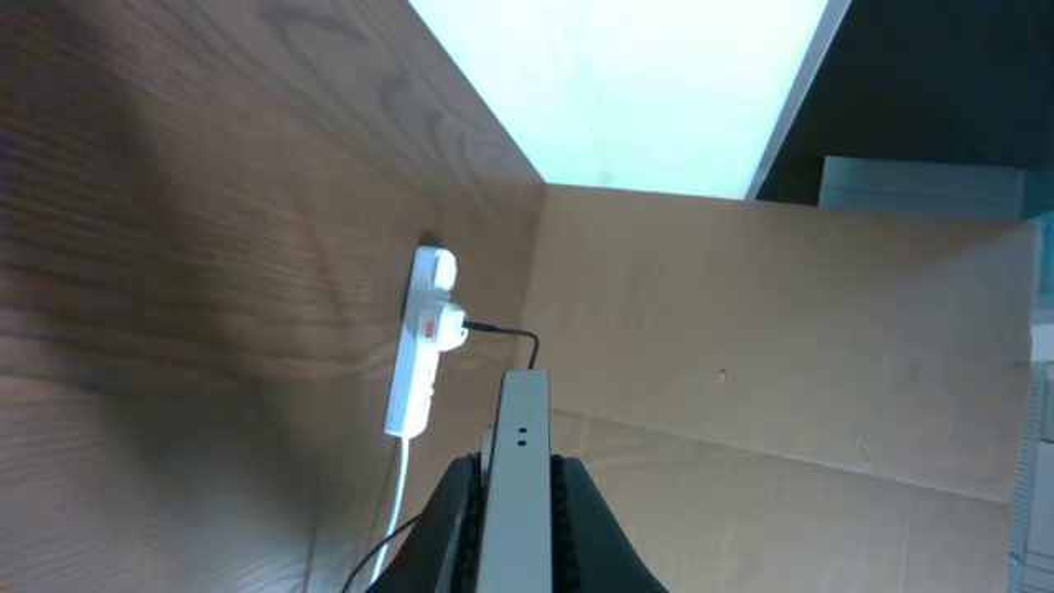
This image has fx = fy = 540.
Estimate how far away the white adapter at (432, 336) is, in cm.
60.3
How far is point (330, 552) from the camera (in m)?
0.510
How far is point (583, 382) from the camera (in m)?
0.957
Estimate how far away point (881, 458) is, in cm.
80.0
